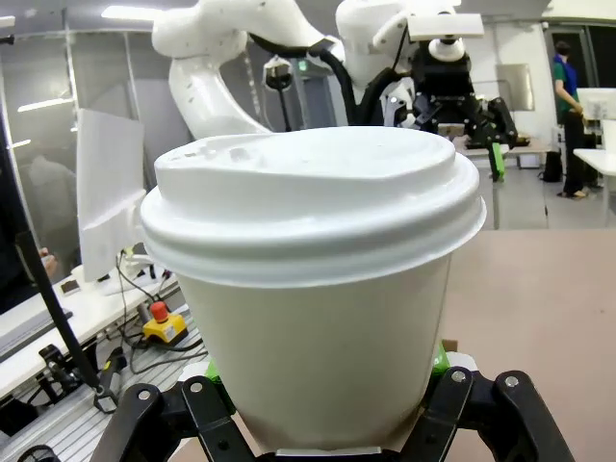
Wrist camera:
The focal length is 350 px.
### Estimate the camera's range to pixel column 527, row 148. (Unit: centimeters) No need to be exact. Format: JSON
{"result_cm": 154}

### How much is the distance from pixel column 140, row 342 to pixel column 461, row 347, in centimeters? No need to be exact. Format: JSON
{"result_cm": 74}

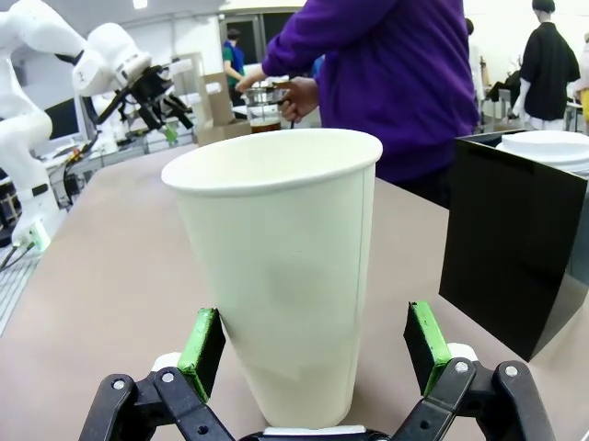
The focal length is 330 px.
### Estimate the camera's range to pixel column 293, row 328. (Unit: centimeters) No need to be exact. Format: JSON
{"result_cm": 12}

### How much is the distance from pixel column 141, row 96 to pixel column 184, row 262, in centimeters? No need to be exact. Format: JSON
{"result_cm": 47}

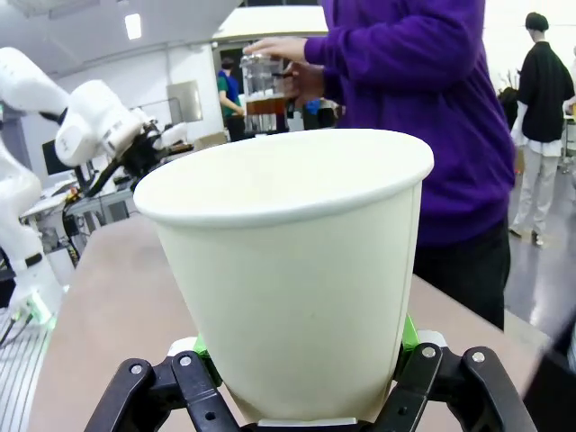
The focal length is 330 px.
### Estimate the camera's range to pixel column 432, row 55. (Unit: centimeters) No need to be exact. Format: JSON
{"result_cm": 38}

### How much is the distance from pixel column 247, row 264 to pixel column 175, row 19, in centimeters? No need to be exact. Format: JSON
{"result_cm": 512}

